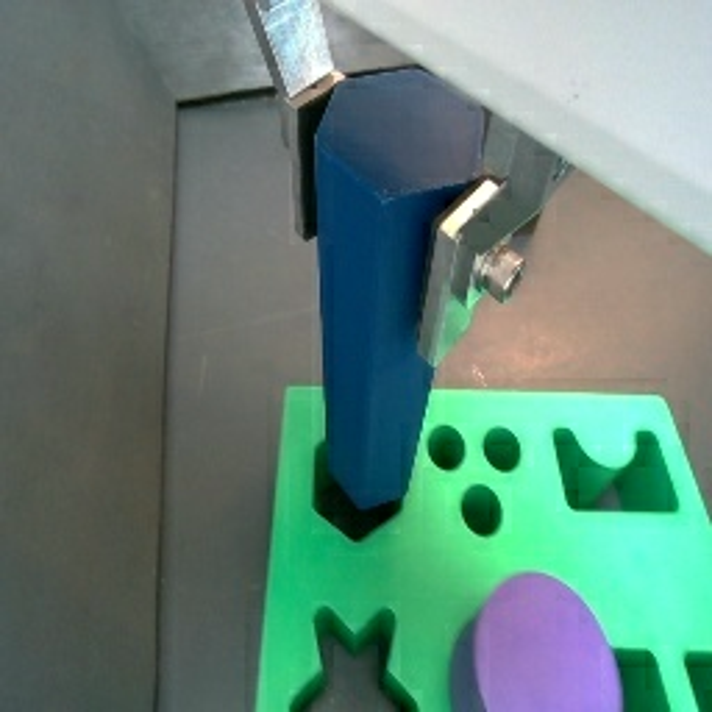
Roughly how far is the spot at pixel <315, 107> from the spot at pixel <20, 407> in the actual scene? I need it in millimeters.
210 millimeters
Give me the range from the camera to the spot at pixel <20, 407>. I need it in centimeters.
23.2 centimeters
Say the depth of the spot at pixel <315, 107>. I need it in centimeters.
13.0 centimeters
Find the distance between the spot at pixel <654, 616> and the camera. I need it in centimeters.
20.7 centimeters
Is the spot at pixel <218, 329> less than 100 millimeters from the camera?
Nope
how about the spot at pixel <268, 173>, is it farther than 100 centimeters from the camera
Nope
